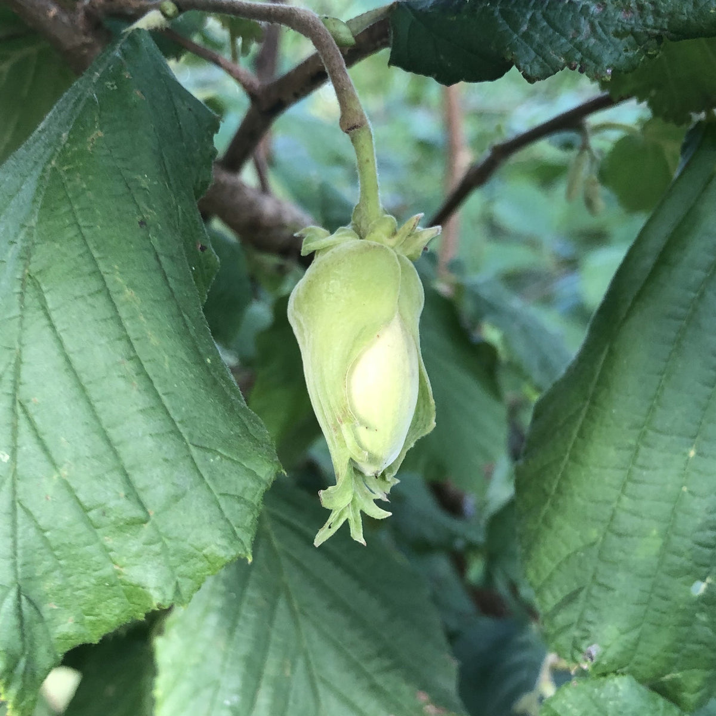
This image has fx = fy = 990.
the green husk at pixel <340, 342> actual length ... 43 mm
estimated width of the hairy stem at pixel <218, 61> ... 2 mm
the green leaf at pixel <458, 401> ↔ the twig at pixel <513, 147> distance ... 58 mm
